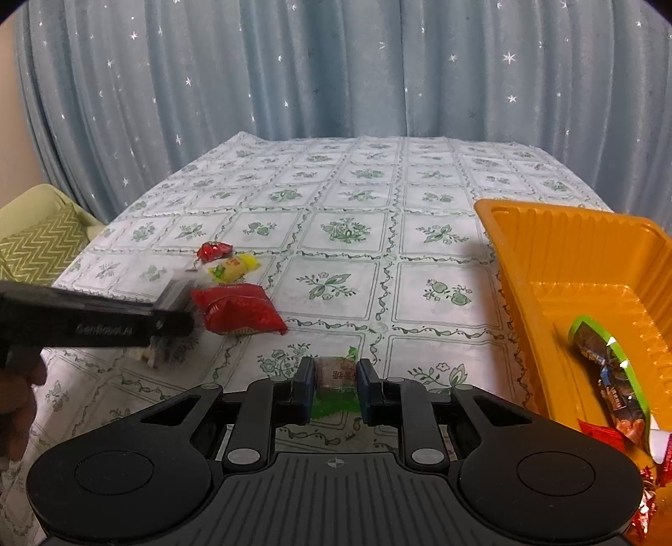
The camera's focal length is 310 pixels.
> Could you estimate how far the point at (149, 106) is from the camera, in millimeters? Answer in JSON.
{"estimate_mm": 689}
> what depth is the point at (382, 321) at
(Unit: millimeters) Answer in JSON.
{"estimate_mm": 223}
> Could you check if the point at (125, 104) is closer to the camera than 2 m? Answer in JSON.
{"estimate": true}
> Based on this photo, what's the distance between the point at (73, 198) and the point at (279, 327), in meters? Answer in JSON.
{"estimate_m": 1.376}
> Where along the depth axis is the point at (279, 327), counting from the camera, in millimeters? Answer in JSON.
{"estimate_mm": 221}
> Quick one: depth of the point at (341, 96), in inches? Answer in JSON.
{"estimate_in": 26.9}
